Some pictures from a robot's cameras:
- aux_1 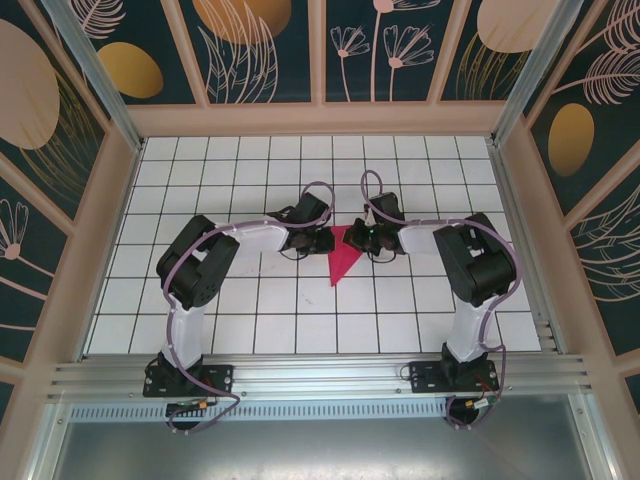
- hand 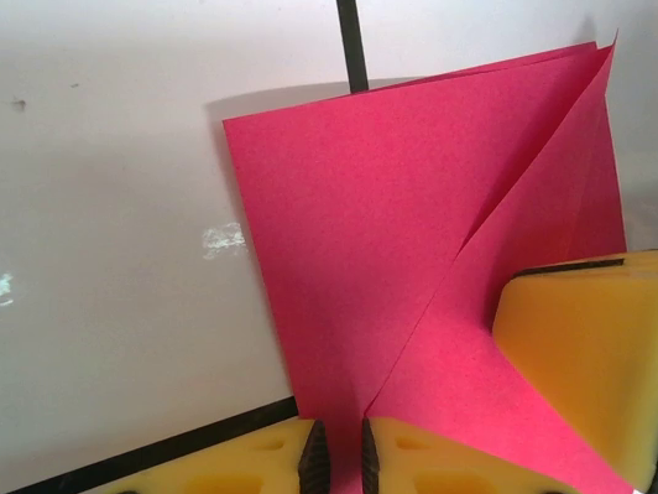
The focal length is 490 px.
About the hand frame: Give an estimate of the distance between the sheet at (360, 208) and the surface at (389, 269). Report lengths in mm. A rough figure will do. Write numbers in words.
Thirteen millimetres.

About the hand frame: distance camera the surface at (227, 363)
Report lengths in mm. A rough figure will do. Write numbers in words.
Eighty-four millimetres.

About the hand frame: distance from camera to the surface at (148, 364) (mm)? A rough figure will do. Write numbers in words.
Seventy-nine millimetres.

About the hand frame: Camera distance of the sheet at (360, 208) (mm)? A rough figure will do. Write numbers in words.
Ninety-one millimetres.

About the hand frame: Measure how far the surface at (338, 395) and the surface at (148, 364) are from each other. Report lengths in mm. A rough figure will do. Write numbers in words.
Thirty-five millimetres.

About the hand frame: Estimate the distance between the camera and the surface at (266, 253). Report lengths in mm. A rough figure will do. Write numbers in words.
Eighty-five millimetres.

